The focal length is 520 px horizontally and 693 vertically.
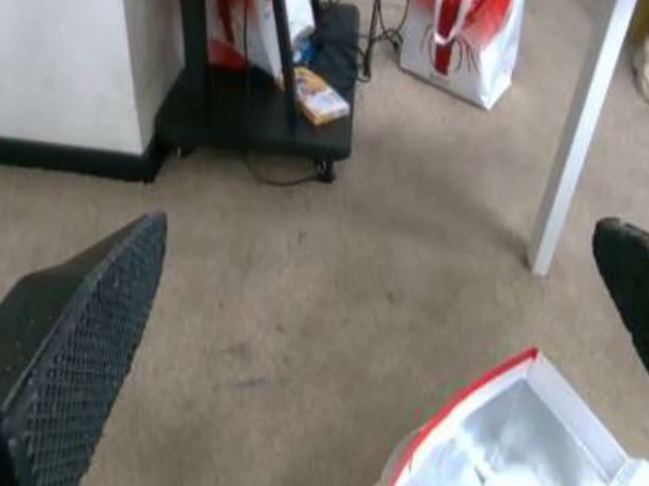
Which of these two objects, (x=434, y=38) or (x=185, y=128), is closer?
(x=185, y=128)

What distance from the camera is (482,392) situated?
413 millimetres

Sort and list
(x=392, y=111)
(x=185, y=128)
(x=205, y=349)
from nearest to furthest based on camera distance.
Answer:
(x=205, y=349), (x=185, y=128), (x=392, y=111)

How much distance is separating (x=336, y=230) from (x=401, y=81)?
0.589 metres

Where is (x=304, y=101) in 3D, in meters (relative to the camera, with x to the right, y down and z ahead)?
(-0.042, -0.234, 1.139)

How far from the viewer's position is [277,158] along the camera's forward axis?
1166 mm

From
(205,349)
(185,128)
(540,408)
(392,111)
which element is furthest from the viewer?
(392,111)

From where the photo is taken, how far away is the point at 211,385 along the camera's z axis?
0.779m

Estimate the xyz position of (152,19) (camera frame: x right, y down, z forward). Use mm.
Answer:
(-345, -338, 1036)

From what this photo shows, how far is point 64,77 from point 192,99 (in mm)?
245

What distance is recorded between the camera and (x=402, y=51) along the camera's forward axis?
1.502 metres

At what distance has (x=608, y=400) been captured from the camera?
80.8 cm

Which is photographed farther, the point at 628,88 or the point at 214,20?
the point at 628,88

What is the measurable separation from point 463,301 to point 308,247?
0.293 m

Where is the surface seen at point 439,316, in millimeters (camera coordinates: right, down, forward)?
(201, 96, 904)

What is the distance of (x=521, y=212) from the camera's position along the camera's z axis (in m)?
1.118

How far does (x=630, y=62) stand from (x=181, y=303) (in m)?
1.619

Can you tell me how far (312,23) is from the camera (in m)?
1.225

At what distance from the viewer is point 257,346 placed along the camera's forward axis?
2.732 feet

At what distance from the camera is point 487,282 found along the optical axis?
0.970 metres

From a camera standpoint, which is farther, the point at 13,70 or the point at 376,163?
the point at 376,163

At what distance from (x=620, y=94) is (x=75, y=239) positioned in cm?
152.1

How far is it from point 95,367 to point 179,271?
86.3cm
